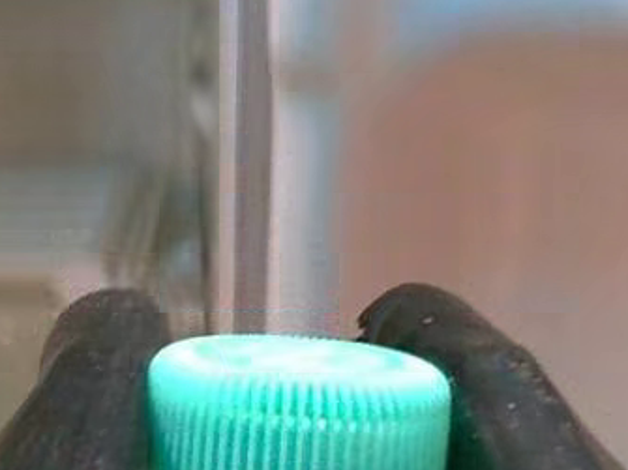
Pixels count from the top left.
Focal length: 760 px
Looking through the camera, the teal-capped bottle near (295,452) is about 6.4 centimeters away.
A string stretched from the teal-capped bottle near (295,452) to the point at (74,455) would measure 1.9 centimeters.
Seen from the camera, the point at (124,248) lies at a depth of 39.1 centimeters.
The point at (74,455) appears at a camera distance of 6.0 centimeters.
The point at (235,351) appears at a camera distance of 7.3 centimeters.
